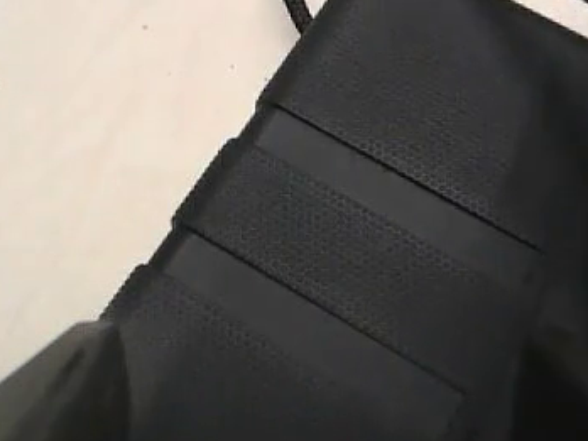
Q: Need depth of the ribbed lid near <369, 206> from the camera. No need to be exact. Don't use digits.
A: Nineteen centimetres.
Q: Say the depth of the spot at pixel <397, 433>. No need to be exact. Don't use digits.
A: Eighteen centimetres.
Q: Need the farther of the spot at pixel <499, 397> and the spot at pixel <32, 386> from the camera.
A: The spot at pixel <499, 397>.
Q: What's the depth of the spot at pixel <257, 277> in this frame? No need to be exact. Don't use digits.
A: Nineteen centimetres.
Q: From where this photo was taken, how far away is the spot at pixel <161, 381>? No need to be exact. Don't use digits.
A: Eighteen centimetres.
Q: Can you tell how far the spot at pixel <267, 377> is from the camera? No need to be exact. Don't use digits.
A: Eighteen centimetres.
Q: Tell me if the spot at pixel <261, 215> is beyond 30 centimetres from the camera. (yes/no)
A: No.
